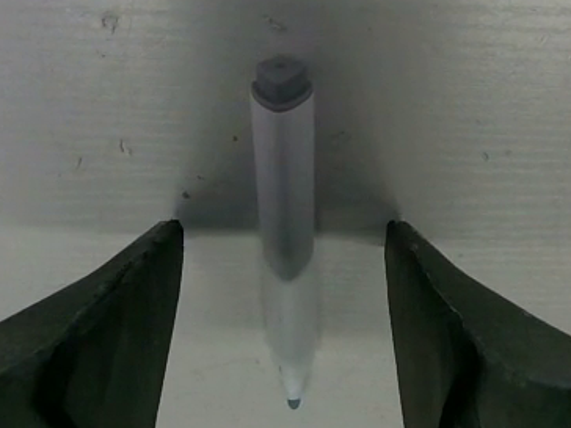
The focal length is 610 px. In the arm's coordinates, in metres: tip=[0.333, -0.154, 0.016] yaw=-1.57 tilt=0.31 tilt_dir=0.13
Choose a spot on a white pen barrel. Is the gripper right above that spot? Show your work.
White pen barrel: pixel (283, 190)
Spot straight below the gripper: (292, 231)
Offset right in the image ≈ -0.002 m
Offset up in the image ≈ 0.012 m
Image right, in the arm's axes = (cos(yaw), sin(yaw)) = (cos(-1.57), sin(-1.57)) = (0.001, -1.000)
Image up, in the arm's axes = (-sin(yaw), cos(yaw)) = (1.000, 0.001)
Move = offset right · image right + offset up · image up = -0.002 · (0.001, -1.000) + 0.012 · (1.000, 0.001) = (0.012, 0.002) m
New position = tip + move = (0.333, -0.154) + (0.012, 0.002) = (0.345, -0.152) m
Length of the move = √(0.012² + 0.002²) = 0.012 m
Lined up (within 0.02 m)? 0.012 < 0.02, so yes
